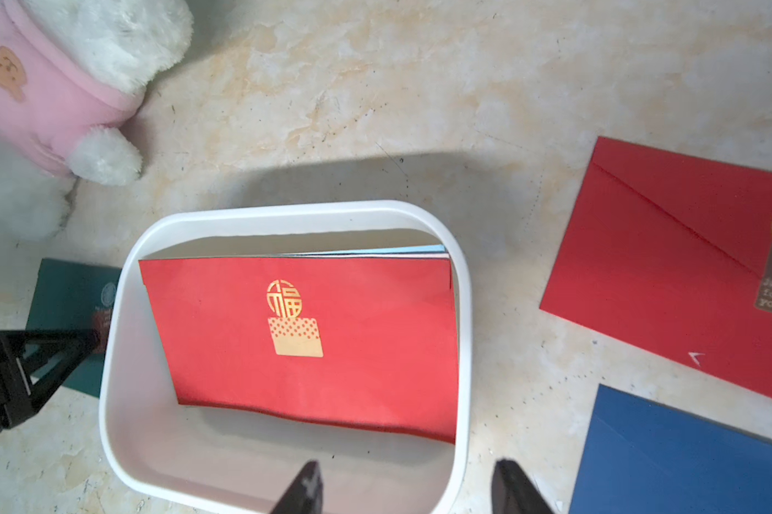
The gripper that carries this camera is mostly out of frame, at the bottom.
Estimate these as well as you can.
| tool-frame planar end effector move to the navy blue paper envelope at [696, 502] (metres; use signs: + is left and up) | (-0.155, -0.099) |
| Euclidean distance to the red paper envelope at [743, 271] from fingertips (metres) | 0.223 |
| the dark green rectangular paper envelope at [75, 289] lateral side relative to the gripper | left |
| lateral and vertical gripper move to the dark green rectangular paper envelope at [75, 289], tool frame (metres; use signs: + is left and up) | (0.328, -0.094) |
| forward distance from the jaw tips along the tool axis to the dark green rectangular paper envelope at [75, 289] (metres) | 0.261 |
